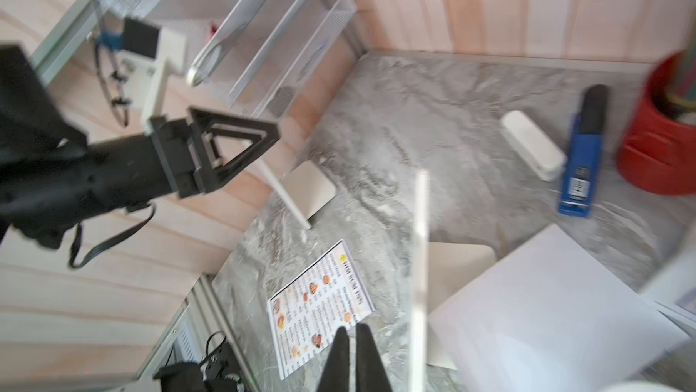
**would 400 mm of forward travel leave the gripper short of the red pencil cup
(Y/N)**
N

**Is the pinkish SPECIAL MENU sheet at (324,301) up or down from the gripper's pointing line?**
down

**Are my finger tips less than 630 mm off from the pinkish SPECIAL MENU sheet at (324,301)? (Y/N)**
Y

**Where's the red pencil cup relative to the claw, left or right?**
right

